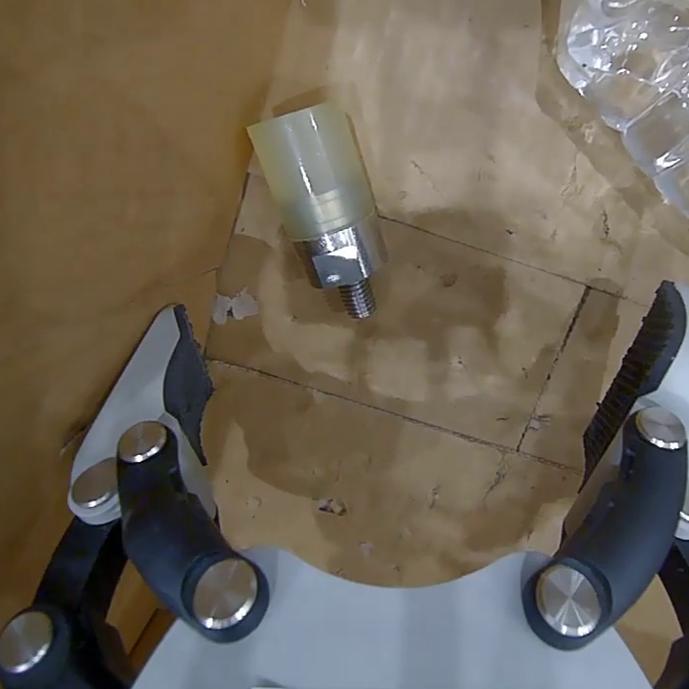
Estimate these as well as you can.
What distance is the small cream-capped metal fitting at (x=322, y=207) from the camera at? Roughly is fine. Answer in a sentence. The distance from the camera to the small cream-capped metal fitting at (x=322, y=207) is 0.12 m.
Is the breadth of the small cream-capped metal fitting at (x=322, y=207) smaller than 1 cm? No.
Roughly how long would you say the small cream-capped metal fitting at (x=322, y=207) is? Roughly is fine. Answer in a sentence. The longest visible dimension of the small cream-capped metal fitting at (x=322, y=207) is 0.06 m.
